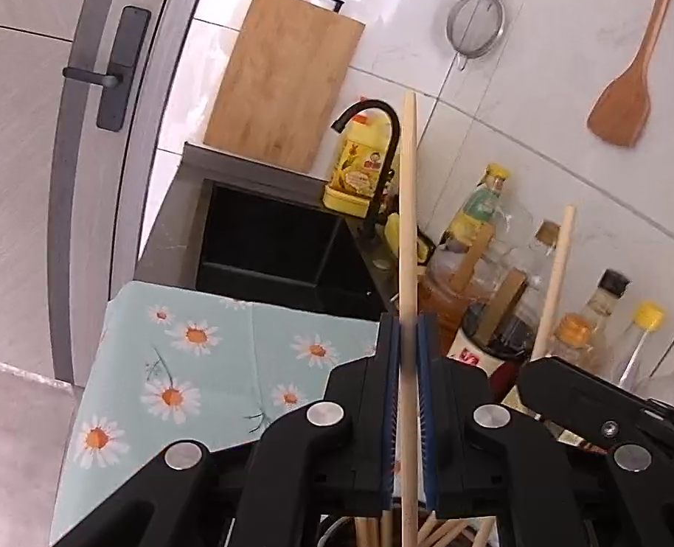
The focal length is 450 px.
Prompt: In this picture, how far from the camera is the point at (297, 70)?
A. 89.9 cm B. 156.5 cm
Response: A

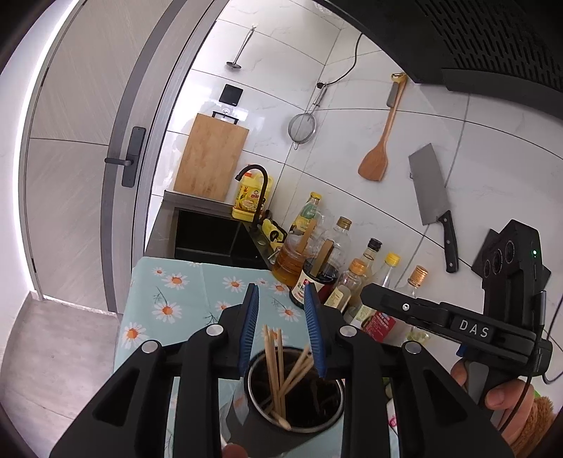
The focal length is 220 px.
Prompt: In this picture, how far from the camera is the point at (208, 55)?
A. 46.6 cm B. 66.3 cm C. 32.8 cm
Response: B

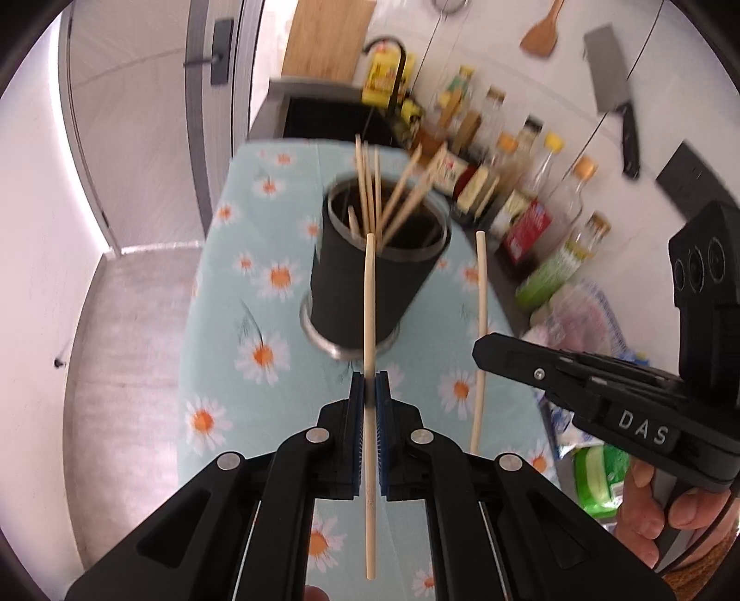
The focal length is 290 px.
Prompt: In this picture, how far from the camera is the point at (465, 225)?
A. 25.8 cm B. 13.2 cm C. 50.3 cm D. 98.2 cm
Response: C

